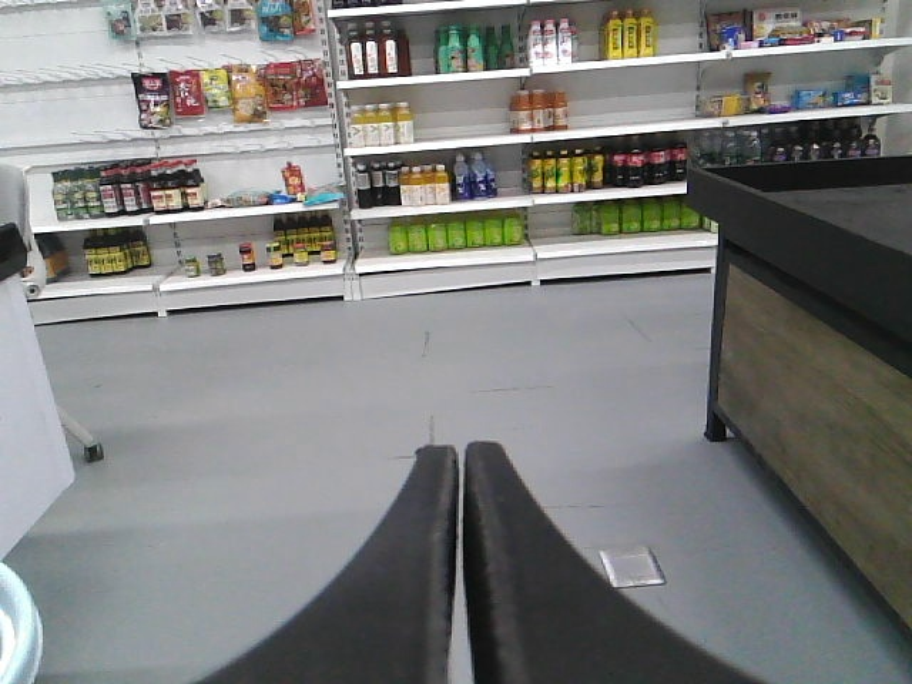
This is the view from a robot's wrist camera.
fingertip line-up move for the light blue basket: left by 19.3cm and down by 17.1cm
